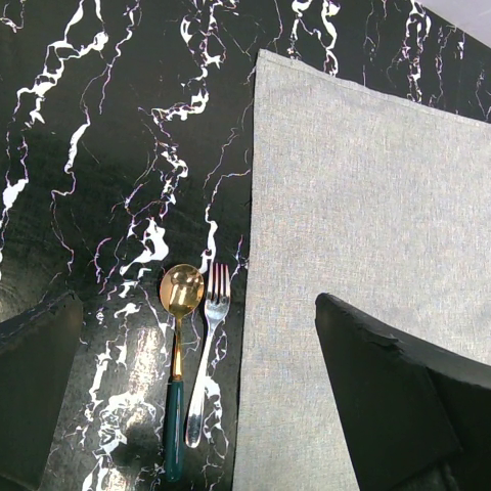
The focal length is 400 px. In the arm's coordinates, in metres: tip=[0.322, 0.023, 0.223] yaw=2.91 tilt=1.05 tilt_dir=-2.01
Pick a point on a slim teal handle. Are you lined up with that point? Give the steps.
Slim teal handle: at (174, 421)
Where the gripper would land if it went straight down: (115, 304)
Gap right in the image ≈ 0.054 m
Gap up in the image ≈ -0.100 m
Image right, in the arm's axes = (cos(yaw), sin(yaw)) = (cos(2.91), sin(2.91)) = (-0.973, 0.230)
Image up, in the arm's axes = (-sin(yaw), cos(yaw)) = (-0.230, -0.973)
Move = gap right × image right + gap up × image up = 0.054 × (-0.973, 0.230) + (-0.100) × (-0.230, -0.973) = (-0.030, 0.110) m
Target = tip + move = (0.322, 0.023) + (-0.030, 0.110) = (0.292, 0.133) m
Distance to move = √((-0.030)² + 0.110²) = 0.114 m
Lined up (within 0.02 m)? 0.114 ≥ 0.02, so no
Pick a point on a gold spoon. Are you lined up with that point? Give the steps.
Gold spoon: at (182, 283)
Where the gripper would land if it went straight down: (115, 304)
Gap right in the image ≈ 0.053 m
Gap up in the image ≈ 0.019 m
Image right, in the arm's axes = (cos(yaw), sin(yaw)) = (cos(2.91), sin(2.91)) = (-0.973, 0.230)
Image up, in the arm's axes = (-sin(yaw), cos(yaw)) = (-0.230, -0.973)
Move = gap right × image right + gap up × image up = 0.053 × (-0.973, 0.230) + 0.019 × (-0.230, -0.973) = (-0.056, -0.006) m
Target = tip + move = (0.322, 0.023) + (-0.056, -0.006) = (0.266, 0.017) m
Distance to move = √((-0.056)² + (-0.006)²) = 0.056 m
Lined up (within 0.02 m)? 0.056 ≥ 0.02, so no
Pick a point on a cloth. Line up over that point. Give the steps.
Cloth: at (392, 202)
Where the gripper would land if it went straight down: (115, 304)
Gap right in the image ≈ 0.317 m
Gap up in the image ≈ 0.126 m
Image right, in the arm's axes = (cos(yaw), sin(yaw)) = (cos(2.91), sin(2.91)) = (-0.973, 0.230)
Image up, in the arm's axes = (-sin(yaw), cos(yaw)) = (-0.230, -0.973)
Move = gap right × image right + gap up × image up = 0.317 × (-0.973, 0.230) + 0.126 × (-0.230, -0.973) = (-0.337, -0.050) m
Target = tip + move = (0.322, 0.023) + (-0.337, -0.050) = (-0.015, -0.027) m
Distance to move = √((-0.337)² + (-0.050)²) = 0.341 m
Lined up before the move (within 0.02 m)? 0.341 ≥ 0.02, so no
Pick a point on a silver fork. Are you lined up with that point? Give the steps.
Silver fork: at (217, 304)
Where the gripper would land if it went straight down: (115, 304)
Gap right in the image ≈ 0.091 m
Gap up in the image ≈ 0.002 m
Image right, in the arm's axes = (cos(yaw), sin(yaw)) = (cos(2.91), sin(2.91)) = (-0.973, 0.230)
Image up, in the arm's axes = (-sin(yaw), cos(yaw)) = (-0.230, -0.973)
Move = gap right × image right + gap up × image up = 0.091 × (-0.973, 0.230) + 0.002 × (-0.230, -0.973) = (-0.089, 0.019) m
Target = tip + move = (0.322, 0.023) + (-0.089, 0.019) = (0.233, 0.042) m
Distance to move = √((-0.089)² + 0.019²) = 0.091 m
Lined up (within 0.02 m)? 0.091 ≥ 0.02, so no
